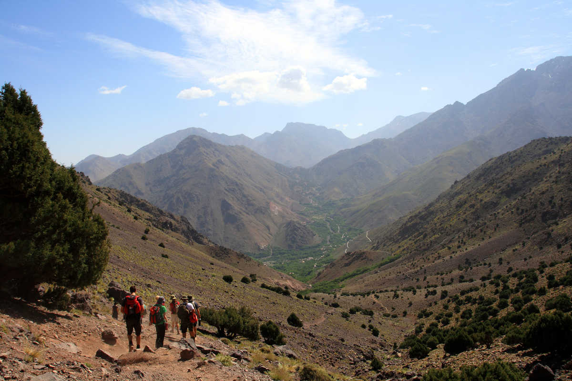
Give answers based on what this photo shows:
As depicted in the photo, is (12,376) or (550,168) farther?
(550,168)

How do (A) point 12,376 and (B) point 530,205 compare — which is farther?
(B) point 530,205

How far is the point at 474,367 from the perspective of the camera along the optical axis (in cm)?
1297

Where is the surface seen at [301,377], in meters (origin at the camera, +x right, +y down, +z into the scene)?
(0.67, 8.14, 13.60)

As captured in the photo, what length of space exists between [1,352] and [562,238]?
65338mm

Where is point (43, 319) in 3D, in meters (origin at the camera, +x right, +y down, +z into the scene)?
(-8.82, 4.69, 11.40)

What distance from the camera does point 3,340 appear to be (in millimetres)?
8672

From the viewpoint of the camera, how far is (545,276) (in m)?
31.9

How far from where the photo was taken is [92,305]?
1565 centimetres

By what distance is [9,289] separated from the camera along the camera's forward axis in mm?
12062

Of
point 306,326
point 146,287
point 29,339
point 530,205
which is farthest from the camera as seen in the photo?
point 530,205

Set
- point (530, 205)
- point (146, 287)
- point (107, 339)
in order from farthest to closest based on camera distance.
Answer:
point (530, 205) → point (146, 287) → point (107, 339)

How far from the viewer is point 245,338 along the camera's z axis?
64.3 ft

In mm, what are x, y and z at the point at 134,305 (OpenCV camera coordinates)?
(-5643, 4279, 11648)

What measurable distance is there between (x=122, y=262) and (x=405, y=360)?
2574 cm

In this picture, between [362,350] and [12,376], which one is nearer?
[12,376]

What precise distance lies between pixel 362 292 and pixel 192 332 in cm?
5807

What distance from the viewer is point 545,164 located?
3039 inches

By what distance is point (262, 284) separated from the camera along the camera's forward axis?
47.4 meters

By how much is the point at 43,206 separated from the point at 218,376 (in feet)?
31.5

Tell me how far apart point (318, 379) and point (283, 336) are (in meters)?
9.03

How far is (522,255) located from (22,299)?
2535 inches

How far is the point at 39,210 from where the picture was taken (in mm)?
12422
